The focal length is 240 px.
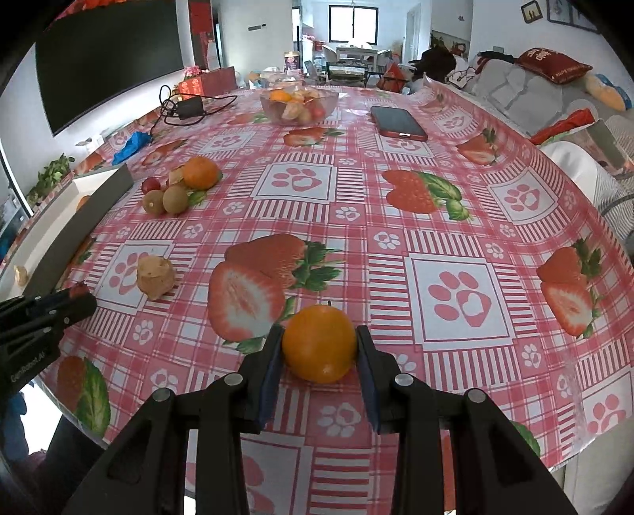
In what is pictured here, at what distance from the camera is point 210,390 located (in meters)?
0.066

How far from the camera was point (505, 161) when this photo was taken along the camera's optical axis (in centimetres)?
22.9

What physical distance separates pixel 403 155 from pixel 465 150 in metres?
0.117

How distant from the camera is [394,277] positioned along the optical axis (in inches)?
6.01

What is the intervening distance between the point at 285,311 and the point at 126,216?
8.83 inches

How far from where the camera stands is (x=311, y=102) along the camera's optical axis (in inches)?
11.44

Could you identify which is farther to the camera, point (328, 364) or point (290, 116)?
point (290, 116)

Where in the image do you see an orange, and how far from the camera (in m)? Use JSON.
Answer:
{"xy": [319, 349], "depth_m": 0.094}

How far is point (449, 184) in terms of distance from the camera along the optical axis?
22.6 cm

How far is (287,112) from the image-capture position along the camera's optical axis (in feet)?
0.995

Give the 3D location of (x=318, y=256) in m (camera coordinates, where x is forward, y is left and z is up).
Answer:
(0.164, 0.001, 0.009)

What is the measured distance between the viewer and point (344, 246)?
0.170 metres

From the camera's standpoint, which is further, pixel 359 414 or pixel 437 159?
pixel 437 159

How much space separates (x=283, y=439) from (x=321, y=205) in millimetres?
170

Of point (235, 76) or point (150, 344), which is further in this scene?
point (235, 76)

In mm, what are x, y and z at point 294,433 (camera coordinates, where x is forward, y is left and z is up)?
(95, 12, -76)

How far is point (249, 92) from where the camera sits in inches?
21.61

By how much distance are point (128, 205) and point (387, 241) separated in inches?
11.40
